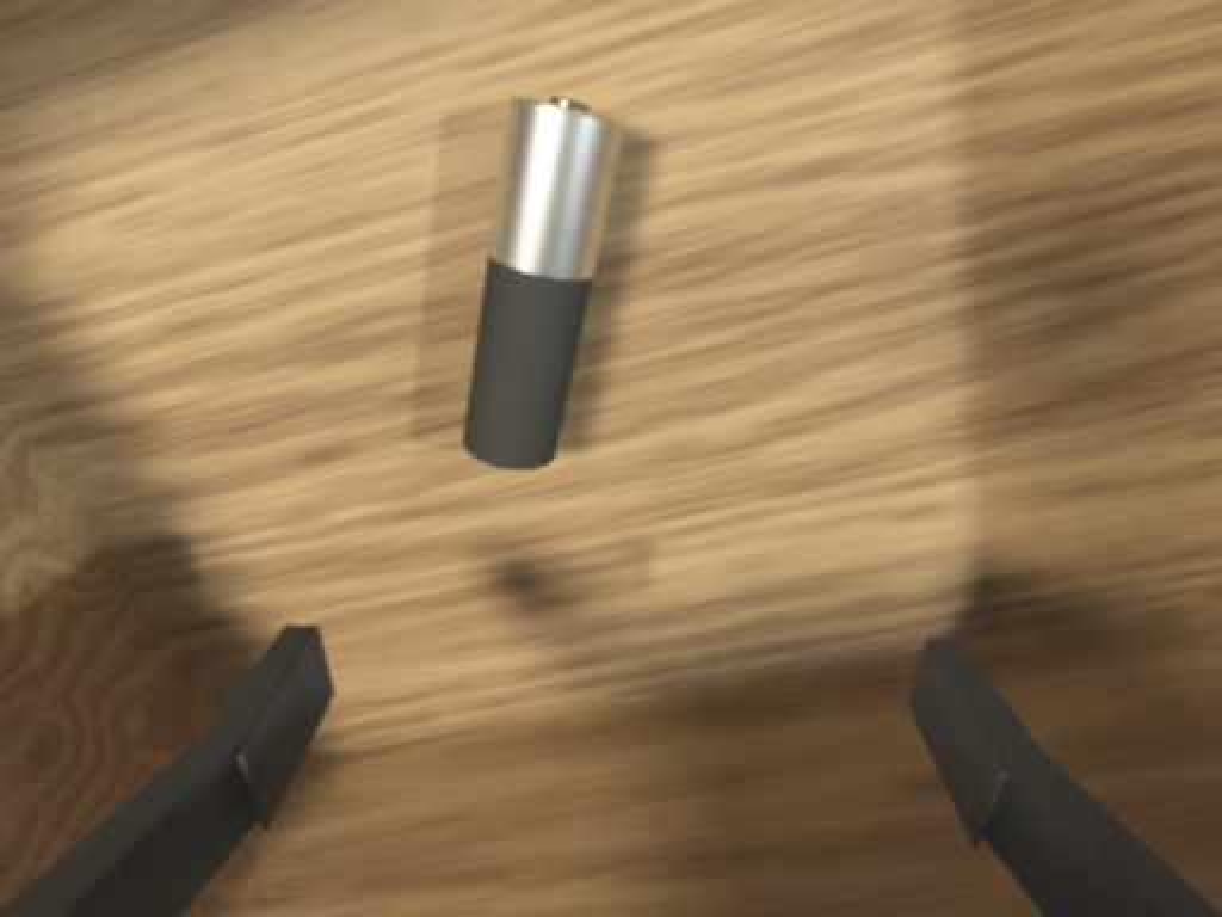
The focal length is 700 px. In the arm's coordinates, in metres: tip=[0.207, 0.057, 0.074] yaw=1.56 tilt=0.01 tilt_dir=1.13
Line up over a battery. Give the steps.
Battery: at (538, 278)
Spot straight below the gripper: (620, 513)
Offset right in the picture: about -0.016 m
Offset up in the picture: about 0.064 m
Picture right, in the arm's axes = (cos(yaw), sin(yaw)) = (cos(1.56), sin(1.56)) = (0.011, 1.000)
Picture up, in the arm's axes = (-sin(yaw), cos(yaw)) = (-1.000, 0.011)
Move = offset right * picture right + offset up * picture up = -0.016 * (0.011, 1.000) + 0.064 * (-1.000, 0.011) = (-0.064, -0.015) m
New position = tip + move = (0.207, 0.057) + (-0.064, -0.015) = (0.143, 0.042) m
Length of the move = sqrt((-0.064)^2 + (-0.015)^2) = 0.066 m
Lined up already (within 0.02 m)? 0.066 >= 0.02, so no
